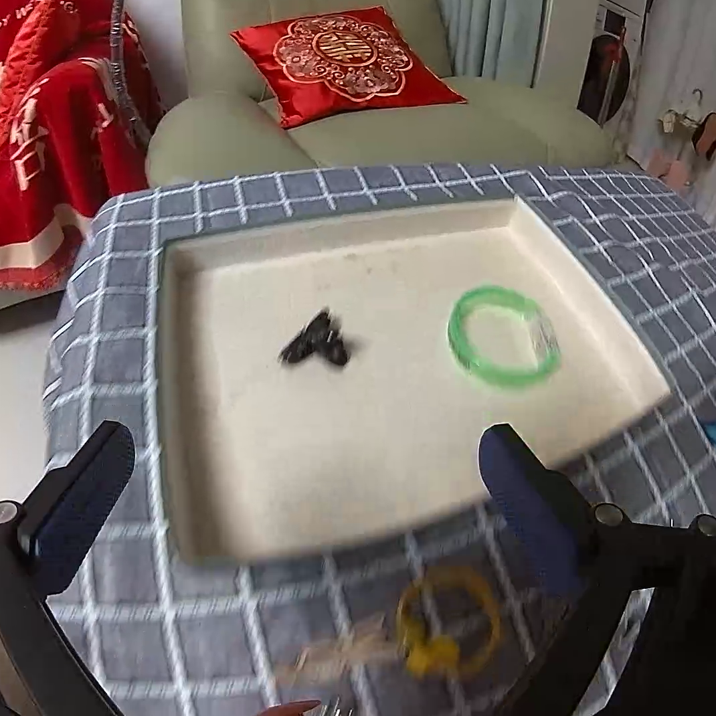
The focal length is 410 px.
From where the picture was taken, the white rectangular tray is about 7.7in away.
